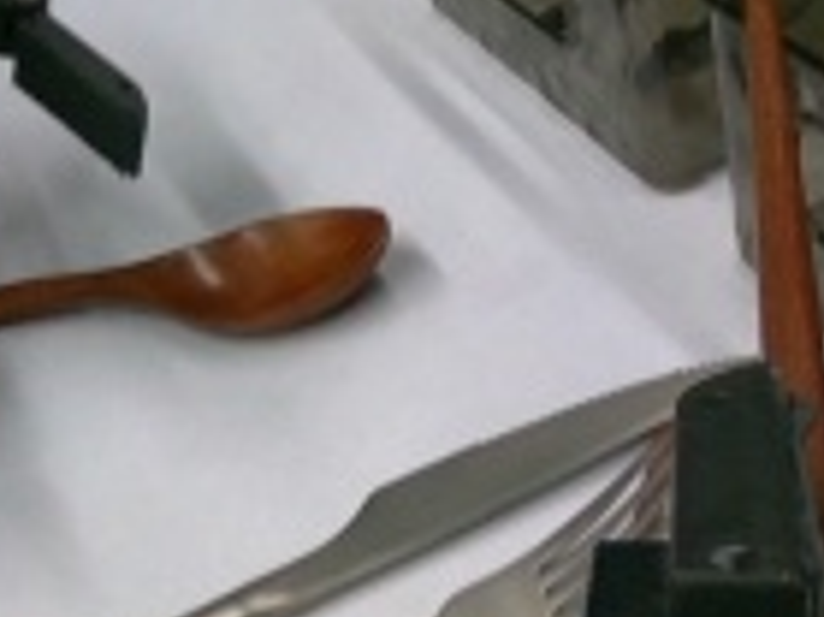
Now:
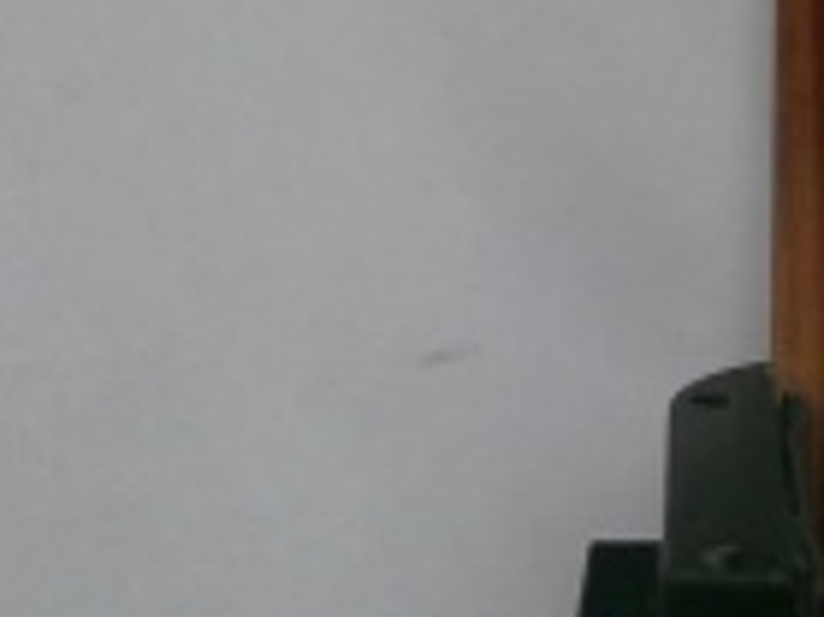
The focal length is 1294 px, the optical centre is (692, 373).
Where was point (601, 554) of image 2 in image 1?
on the gripper
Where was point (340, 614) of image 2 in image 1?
out of view
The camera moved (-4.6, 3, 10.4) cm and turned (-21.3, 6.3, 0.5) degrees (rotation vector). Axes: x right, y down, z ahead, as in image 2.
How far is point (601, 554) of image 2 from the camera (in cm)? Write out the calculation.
Same point in image 1: it moves with the camera, so can't triangulate
Depth by eye ≈ 8.9 cm
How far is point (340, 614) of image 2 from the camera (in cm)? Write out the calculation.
Same point in image 1: out of view, so can't triangulate
Depth by eye ≈ 11.2 cm
